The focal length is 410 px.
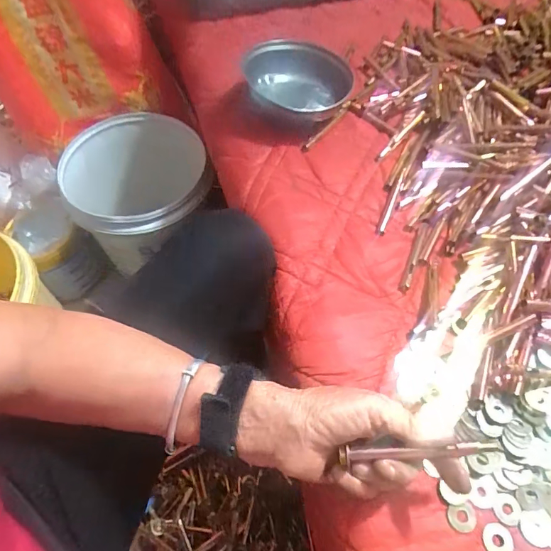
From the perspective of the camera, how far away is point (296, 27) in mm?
738

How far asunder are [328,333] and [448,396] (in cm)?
11.6

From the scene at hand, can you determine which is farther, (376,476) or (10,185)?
(10,185)

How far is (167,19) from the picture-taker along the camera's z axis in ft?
2.96

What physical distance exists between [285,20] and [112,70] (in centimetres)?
34.8

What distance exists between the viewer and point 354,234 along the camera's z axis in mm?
455

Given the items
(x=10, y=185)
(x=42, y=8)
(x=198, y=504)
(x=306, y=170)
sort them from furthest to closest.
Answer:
(x=10, y=185), (x=42, y=8), (x=198, y=504), (x=306, y=170)

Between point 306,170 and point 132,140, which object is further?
point 132,140

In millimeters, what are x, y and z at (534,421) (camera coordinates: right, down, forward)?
(218, 123, 347)

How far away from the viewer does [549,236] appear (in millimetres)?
411

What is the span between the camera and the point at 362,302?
0.41 metres

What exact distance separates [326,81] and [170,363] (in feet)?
1.46

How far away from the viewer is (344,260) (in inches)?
17.14

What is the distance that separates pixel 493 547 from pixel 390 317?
195 mm

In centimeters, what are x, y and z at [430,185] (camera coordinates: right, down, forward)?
(17.8, -10.3, 47.3)

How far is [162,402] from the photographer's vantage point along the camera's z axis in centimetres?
30.2

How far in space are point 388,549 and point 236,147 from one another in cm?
44.4

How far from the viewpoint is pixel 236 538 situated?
53.4cm

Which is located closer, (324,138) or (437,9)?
(324,138)

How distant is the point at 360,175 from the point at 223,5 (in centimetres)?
48.2

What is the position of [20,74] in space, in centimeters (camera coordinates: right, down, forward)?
(-45.5, -35.9, 73.5)

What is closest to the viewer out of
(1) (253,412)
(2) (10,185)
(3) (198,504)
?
(1) (253,412)

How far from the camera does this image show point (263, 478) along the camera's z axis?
0.59 metres
